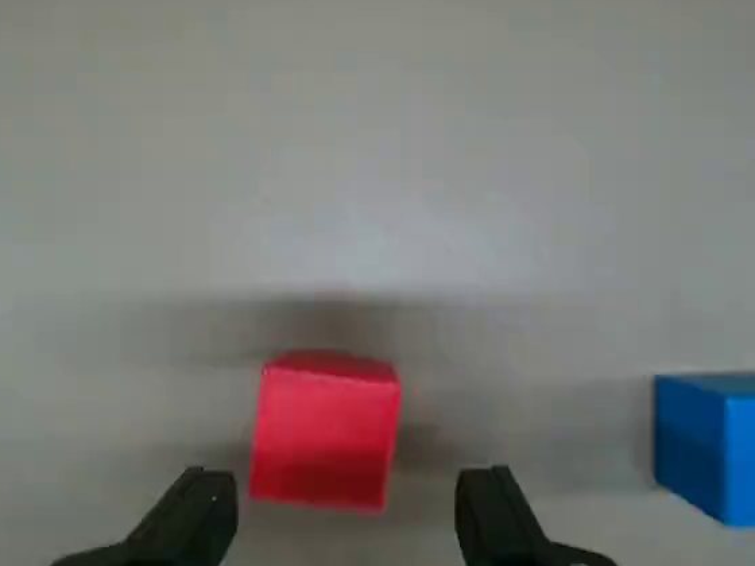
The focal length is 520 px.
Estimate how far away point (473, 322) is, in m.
0.23
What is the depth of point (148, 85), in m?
0.22
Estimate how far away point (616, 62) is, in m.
0.23
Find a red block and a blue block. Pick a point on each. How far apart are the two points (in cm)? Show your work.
Red block: pixel (326, 431), depth ≈ 18.2 cm
Blue block: pixel (734, 445), depth ≈ 19.0 cm
Gap in the image plane ≈ 14.9 cm
Depth gap = 19.0 - 18.2 = 0.8 cm
Straight-line distance = √(gap in the image plane² + depth gap²) = √(14.9² + 0.8²) = 14.9 cm
